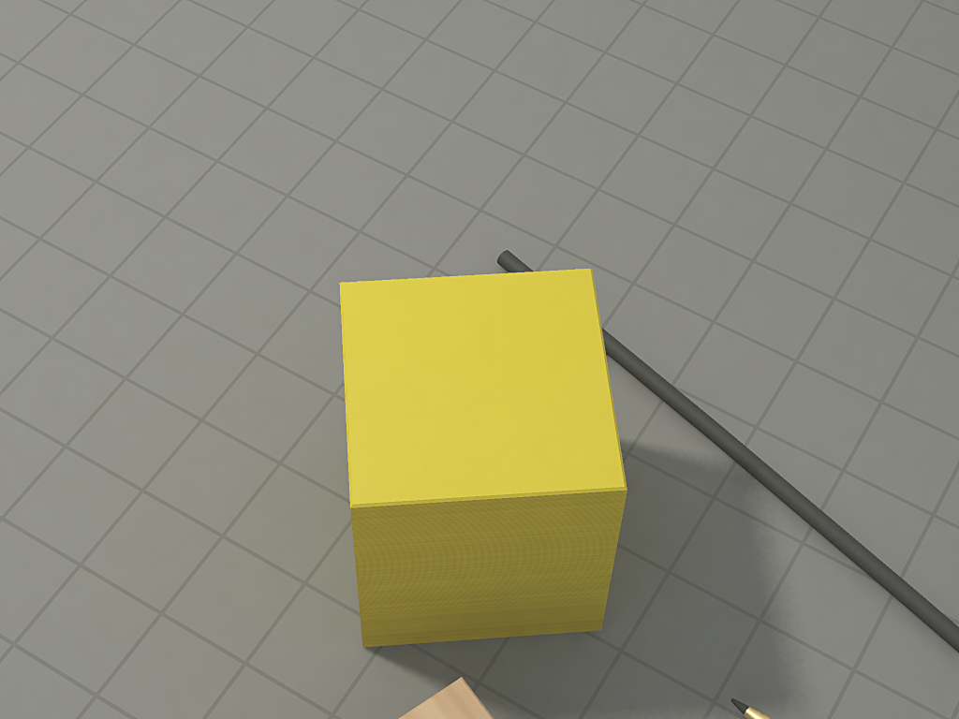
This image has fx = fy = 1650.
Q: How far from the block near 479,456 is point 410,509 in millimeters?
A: ~18 millimeters
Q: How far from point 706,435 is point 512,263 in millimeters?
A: ~71 millimeters
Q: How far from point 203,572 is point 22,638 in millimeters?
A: ~44 millimeters
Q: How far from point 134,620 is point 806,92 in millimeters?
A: ~248 millimeters
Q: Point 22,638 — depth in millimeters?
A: ~384 millimeters
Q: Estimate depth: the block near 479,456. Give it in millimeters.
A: ~337 millimeters
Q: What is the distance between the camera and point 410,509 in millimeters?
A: ~333 millimeters
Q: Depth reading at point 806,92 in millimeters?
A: ~489 millimeters
